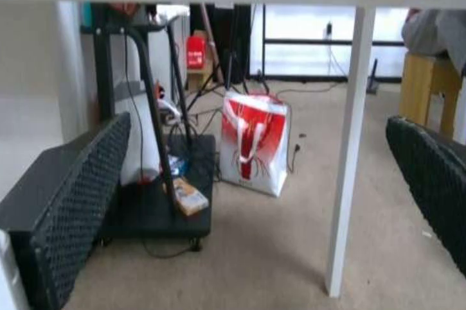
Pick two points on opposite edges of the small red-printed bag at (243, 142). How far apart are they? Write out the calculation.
Actual span ~ 30.8 cm
Edge pixels: (219, 141), (287, 146)
Span in the image = sqrt((287 - 219)**2 + (146 - 141)**2) = 68 px
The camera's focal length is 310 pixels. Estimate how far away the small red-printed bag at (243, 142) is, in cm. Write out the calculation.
Depth = focal length * actual span / span in the image = 310 * 30.8 / 68 = 140.4 cm
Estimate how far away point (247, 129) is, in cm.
136.2
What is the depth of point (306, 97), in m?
2.664
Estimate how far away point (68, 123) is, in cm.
94.3
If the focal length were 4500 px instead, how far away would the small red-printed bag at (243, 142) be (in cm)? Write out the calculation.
Depth = focal length * actual span / span in the image = 4500 * 30.8 / 68 = 2038.2 cm
